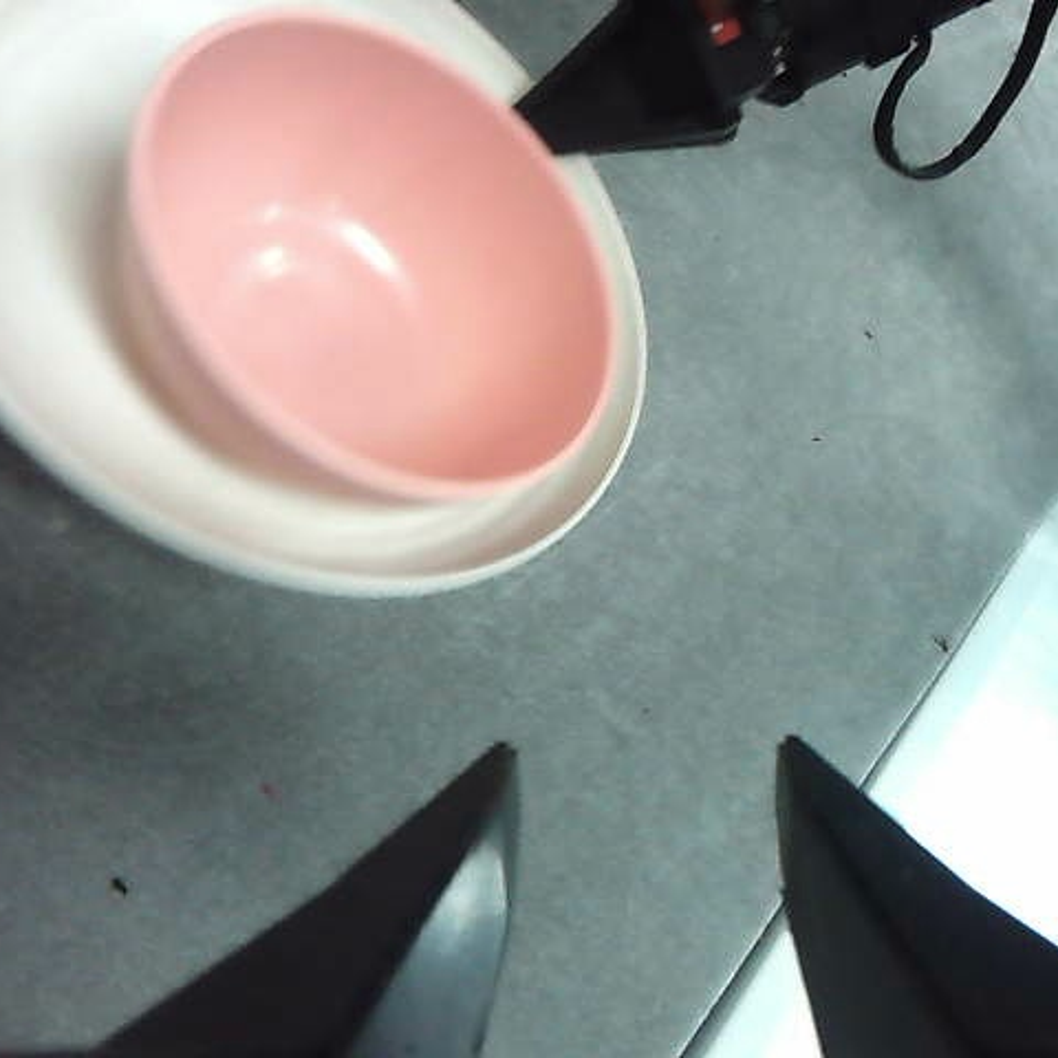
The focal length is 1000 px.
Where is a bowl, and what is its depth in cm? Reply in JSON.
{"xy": [373, 298], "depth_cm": 31.2}
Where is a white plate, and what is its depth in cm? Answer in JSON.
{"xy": [40, 82], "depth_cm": 25.8}
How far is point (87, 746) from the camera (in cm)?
27.5
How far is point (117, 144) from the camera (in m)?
0.265
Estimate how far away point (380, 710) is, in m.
0.316
